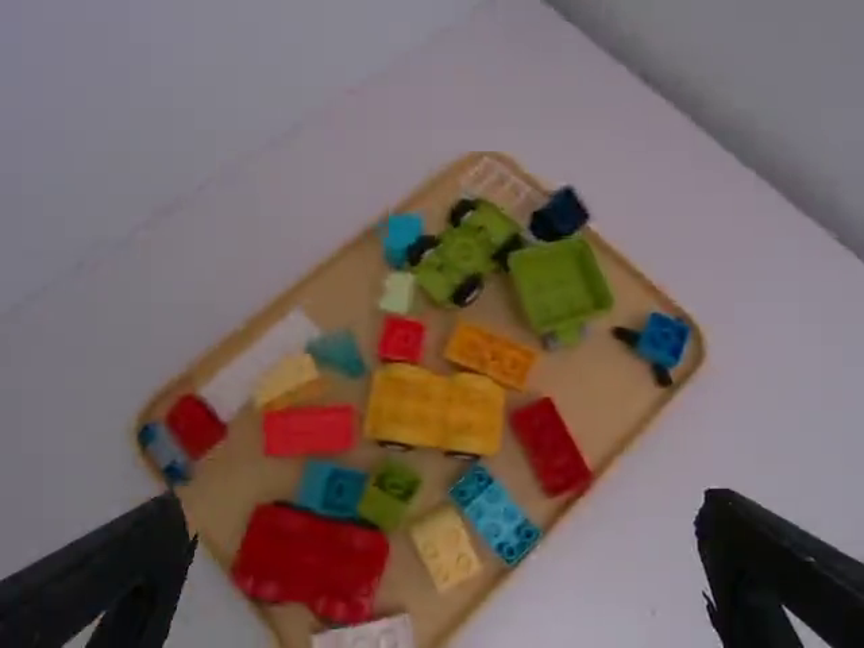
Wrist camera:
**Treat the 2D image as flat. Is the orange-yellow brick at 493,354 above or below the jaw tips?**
above

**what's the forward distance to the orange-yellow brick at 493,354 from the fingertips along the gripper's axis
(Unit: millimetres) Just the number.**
276

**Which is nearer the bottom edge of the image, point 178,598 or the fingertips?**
point 178,598

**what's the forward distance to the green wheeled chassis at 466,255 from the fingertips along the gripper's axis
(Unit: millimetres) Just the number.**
330

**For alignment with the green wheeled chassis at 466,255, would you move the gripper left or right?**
right

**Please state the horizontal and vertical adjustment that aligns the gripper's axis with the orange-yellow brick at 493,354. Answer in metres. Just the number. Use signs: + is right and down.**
[+0.037, +0.118]

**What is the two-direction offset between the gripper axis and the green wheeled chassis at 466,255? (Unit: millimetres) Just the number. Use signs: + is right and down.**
[+17, +59]

